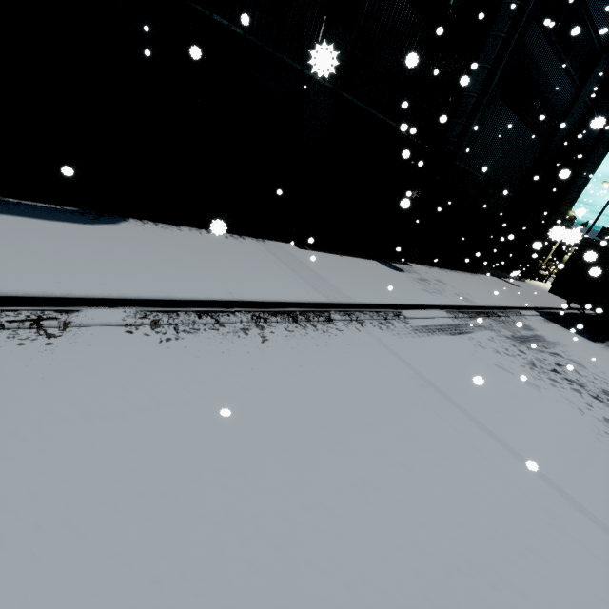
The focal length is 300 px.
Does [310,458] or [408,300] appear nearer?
[310,458]

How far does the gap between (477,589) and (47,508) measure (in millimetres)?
3576

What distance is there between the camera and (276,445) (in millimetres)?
3344

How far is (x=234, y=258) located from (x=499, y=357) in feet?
24.3

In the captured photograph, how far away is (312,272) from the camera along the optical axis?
870 cm

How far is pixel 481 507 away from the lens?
11.4 ft

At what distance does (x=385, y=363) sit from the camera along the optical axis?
5824 mm

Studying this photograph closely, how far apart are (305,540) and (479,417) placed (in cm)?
391

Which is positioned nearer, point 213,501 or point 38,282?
point 213,501

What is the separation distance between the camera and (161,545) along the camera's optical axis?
2.25 meters

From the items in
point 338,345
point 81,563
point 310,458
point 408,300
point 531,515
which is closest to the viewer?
point 81,563

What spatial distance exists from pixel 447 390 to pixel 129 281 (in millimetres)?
5904

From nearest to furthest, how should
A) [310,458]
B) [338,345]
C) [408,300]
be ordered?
[310,458] < [338,345] < [408,300]

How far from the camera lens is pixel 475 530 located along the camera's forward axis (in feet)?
10.4

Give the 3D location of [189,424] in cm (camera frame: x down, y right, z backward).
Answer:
(128, -122, -323)

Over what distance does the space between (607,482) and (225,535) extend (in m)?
5.79

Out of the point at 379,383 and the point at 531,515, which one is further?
the point at 379,383

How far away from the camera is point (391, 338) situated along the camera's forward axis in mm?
6988

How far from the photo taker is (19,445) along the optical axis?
100 inches

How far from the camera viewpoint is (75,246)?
18.1 ft

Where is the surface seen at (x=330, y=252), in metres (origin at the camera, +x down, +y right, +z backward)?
(-2.02, 1.02, -11.85)

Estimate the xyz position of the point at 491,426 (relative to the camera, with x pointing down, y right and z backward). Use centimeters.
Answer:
(202, 309, -503)

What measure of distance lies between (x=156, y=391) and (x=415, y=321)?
23.1ft
